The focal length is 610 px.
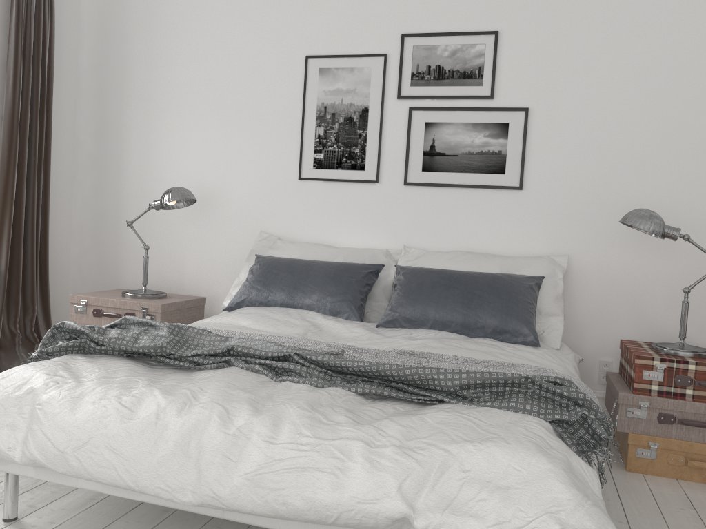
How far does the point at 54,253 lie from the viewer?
443cm

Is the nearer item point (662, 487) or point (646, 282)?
point (662, 487)

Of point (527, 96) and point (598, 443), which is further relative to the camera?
point (527, 96)

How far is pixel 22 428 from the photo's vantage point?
6.09ft

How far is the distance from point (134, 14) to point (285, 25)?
1.18m

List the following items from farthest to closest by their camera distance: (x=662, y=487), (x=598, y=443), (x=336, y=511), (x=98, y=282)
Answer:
(x=98, y=282) > (x=662, y=487) > (x=598, y=443) > (x=336, y=511)

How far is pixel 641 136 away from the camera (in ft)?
11.4

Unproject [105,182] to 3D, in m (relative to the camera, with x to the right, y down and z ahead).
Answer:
(-1.81, -0.60, 4.48)

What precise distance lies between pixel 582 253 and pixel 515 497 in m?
2.40

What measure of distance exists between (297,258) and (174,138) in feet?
4.55

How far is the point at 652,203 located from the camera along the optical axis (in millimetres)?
3457

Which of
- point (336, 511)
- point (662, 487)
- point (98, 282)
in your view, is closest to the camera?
point (336, 511)

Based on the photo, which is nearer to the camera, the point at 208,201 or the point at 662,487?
the point at 662,487

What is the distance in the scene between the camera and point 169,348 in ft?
7.23

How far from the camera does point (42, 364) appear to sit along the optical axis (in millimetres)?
2066

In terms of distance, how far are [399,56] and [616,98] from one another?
1.31 m

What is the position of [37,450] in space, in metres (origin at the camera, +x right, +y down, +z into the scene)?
(-0.92, 0.54, 1.79)

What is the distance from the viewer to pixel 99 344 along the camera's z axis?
2.26m

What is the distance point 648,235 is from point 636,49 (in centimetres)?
105

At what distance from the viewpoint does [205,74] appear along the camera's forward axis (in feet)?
13.8

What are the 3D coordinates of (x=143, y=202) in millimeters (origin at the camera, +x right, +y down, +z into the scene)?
(-1503, -443, 4393)

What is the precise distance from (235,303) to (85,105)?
2.19 metres

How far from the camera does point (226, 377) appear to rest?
6.56 feet
